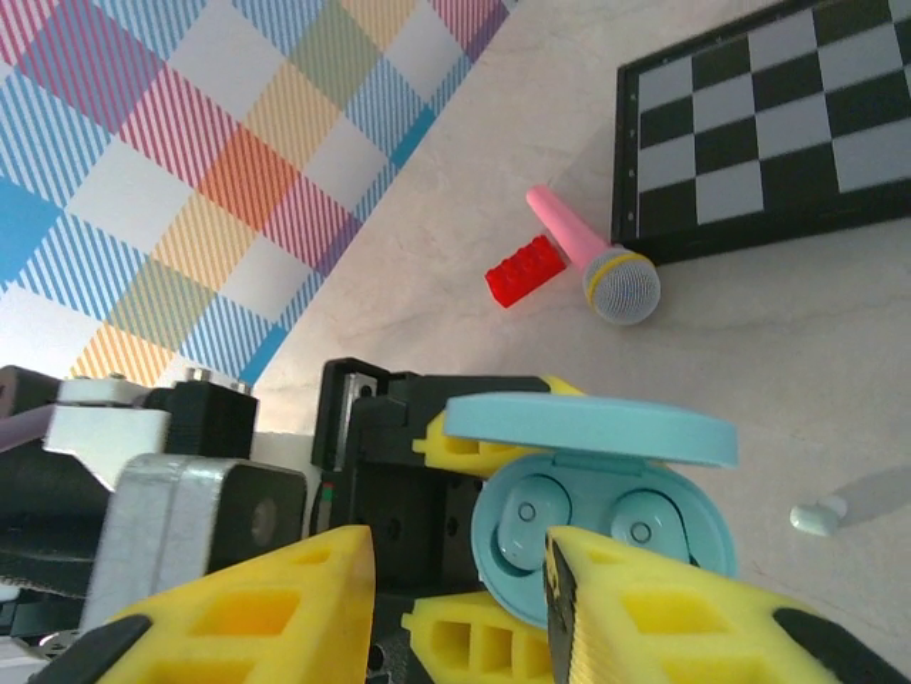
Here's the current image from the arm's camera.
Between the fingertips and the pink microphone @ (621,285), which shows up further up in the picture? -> the pink microphone @ (621,285)
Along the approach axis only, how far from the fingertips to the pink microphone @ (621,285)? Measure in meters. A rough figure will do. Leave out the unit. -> 0.30
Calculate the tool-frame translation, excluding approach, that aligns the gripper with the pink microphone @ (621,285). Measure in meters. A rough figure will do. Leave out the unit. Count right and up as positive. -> [0.12, -0.06]
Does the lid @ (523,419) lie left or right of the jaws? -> right
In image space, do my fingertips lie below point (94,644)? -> no
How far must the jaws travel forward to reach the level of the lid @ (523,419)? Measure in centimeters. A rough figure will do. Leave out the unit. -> 2
